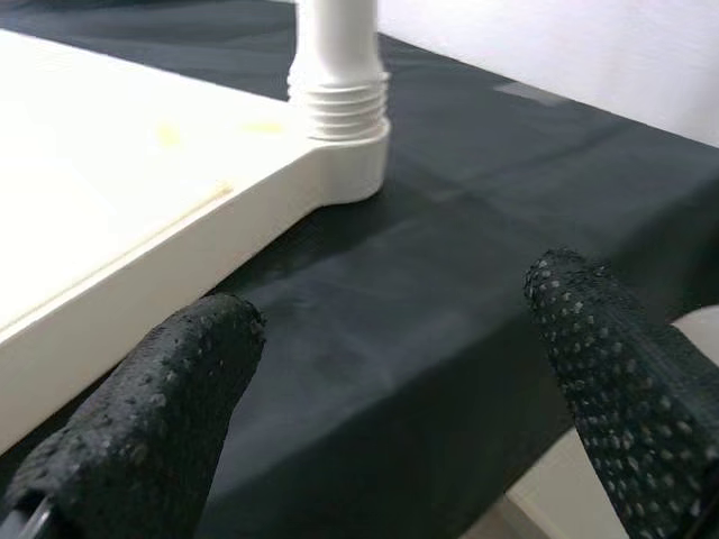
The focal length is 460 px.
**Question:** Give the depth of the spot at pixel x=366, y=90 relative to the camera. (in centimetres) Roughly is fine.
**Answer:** 21cm

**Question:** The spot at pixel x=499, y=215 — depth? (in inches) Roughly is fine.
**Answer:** 10in

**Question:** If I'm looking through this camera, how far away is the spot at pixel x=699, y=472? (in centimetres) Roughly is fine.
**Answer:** 6cm

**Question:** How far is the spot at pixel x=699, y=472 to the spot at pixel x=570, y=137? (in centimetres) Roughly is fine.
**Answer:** 33cm

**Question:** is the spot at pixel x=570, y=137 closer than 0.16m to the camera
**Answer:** no

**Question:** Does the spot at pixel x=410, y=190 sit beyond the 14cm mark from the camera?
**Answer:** yes

